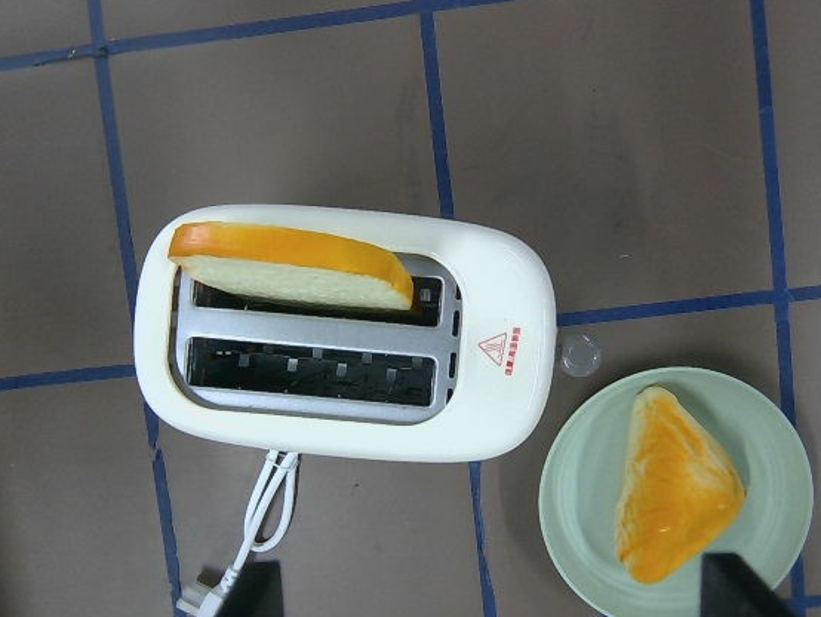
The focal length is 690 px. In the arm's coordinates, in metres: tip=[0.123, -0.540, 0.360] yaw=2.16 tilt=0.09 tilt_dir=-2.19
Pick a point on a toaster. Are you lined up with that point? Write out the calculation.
Toaster: pixel (443, 380)
Going straight down, the gripper lands at: (472, 422)
Error right in the image ≈ -0.014 m
Error up in the image ≈ 0.022 m
Image right, in the arm's axes = (cos(yaw), sin(yaw)) = (cos(2.16), sin(2.16)) = (-0.556, 0.831)
Image up, in the arm's axes = (-sin(yaw), cos(yaw)) = (-0.831, -0.556)
Move = error right × image right + error up × image up = -0.014 × (-0.556, 0.831) + 0.022 × (-0.831, -0.556) = (-0.010, -0.024) m
Goal = tip + move = (0.123, -0.540) + (-0.010, -0.024) = (0.113, -0.564) m
Length of the move = √((-0.010)² + (-0.024)²) = 0.026 m
Lined up (within 0.02 m)? 0.026 ≥ 0.02, so no
